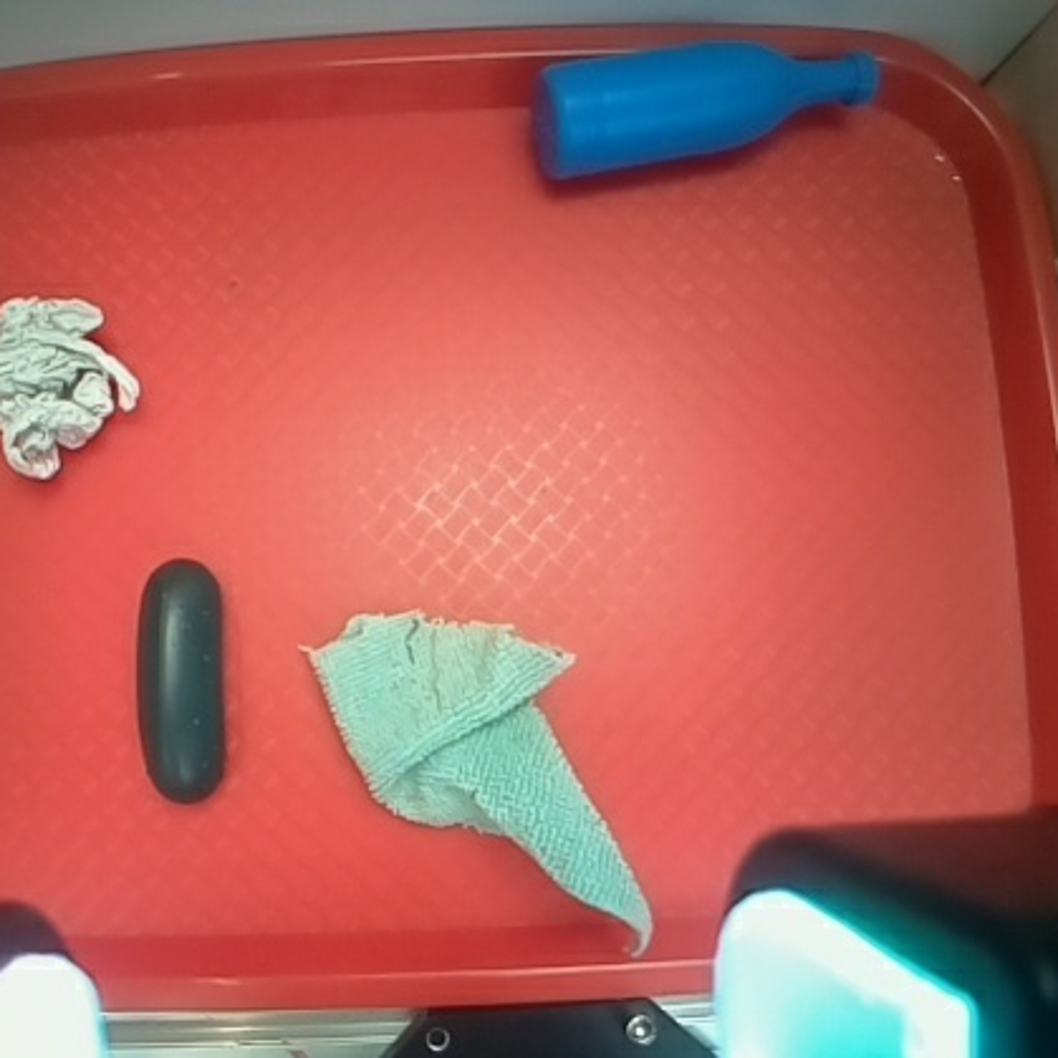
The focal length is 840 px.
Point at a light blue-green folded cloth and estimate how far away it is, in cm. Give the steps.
Position in the image: (473, 743)
Edges: (463, 826), (560, 652)
Size in the image = √((560 − 463)² + (826 − 652)²) = 199 px
Real size ≈ 6.7 cm
Distance from the camera = focal length × real size ÷ size in the image = 840 × 6.7 ÷ 199 = 28.3 cm
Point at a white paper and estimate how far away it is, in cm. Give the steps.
Position in the image: (44, 385)
Edges: (2, 303), (87, 441)
Size in the image = √((87 − 2)² + (441 − 303)²) = 162 px
Real size ≈ 5.8 cm
Distance from the camera = focal length × real size ÷ size in the image = 840 × 5.8 ÷ 162 = 30.1 cm
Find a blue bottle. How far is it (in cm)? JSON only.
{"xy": [688, 107], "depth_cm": 27.5}
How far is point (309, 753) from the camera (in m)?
0.290
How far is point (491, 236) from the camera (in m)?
0.293
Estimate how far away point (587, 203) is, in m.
0.293
